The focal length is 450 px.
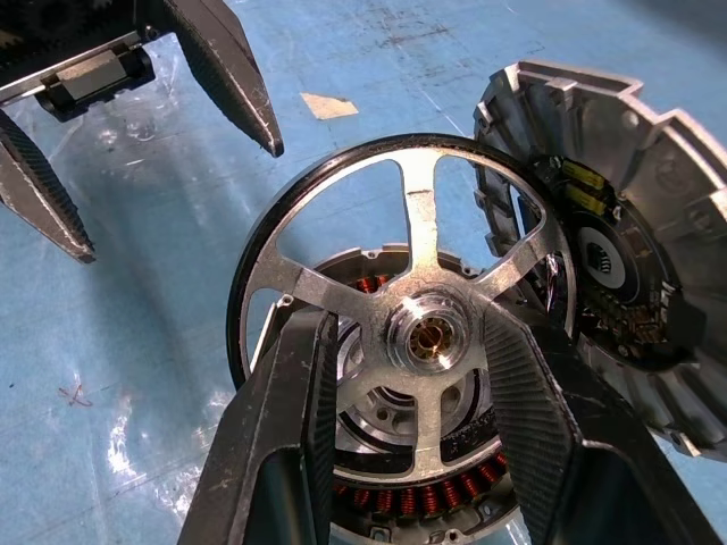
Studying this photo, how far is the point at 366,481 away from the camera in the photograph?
0.105m

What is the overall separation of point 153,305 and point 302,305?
0.087 m

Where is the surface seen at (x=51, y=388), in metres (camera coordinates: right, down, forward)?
(-0.107, 0.040, 0.156)

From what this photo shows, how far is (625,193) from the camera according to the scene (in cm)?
8.4

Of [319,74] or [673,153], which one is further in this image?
[319,74]

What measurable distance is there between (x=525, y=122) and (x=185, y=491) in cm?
14.2

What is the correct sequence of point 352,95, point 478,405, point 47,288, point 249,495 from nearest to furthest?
point 249,495, point 478,405, point 47,288, point 352,95

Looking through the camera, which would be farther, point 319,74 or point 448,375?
point 319,74

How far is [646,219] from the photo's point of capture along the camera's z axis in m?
0.081

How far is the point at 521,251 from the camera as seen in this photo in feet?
0.314

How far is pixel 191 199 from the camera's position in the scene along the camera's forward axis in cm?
21.1

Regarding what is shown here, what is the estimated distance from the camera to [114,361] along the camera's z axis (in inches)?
6.41

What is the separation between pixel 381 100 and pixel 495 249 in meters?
0.175

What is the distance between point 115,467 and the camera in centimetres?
14.3

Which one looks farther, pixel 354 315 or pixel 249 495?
pixel 354 315

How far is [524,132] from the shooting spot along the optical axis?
0.322 feet

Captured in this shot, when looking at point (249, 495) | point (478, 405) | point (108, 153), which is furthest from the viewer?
point (108, 153)

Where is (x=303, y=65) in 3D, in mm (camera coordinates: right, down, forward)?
(-35, -132, 284)

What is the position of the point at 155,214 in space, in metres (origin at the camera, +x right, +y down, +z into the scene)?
(-0.093, -0.027, 0.205)

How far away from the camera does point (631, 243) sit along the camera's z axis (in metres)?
0.088

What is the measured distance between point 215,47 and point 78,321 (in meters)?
0.117

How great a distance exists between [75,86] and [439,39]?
251mm
